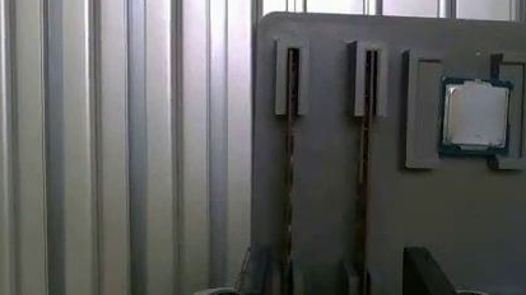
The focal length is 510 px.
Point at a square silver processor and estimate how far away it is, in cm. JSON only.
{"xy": [475, 104], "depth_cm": 24.4}
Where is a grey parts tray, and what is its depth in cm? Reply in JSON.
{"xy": [487, 216], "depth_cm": 25.9}
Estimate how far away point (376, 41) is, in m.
0.249
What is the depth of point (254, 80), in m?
0.253
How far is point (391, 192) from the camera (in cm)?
25.4
